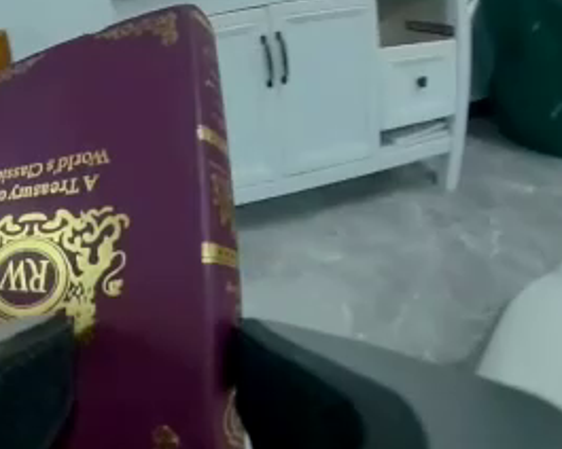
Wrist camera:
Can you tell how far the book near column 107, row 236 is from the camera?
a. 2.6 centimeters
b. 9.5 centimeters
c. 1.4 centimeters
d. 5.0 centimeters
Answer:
b.
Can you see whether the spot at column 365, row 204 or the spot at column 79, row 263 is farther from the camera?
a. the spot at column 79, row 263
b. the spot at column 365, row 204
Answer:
b.
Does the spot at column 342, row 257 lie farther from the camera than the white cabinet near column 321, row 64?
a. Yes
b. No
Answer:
a.
